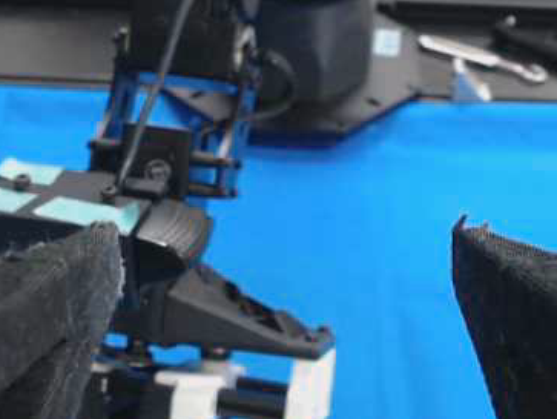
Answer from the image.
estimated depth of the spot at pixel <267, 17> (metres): 0.669
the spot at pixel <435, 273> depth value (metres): 0.590
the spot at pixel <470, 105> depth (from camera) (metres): 0.729
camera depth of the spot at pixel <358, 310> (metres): 0.561
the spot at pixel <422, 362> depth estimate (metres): 0.530
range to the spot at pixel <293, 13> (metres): 0.664
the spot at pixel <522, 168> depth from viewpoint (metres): 0.682
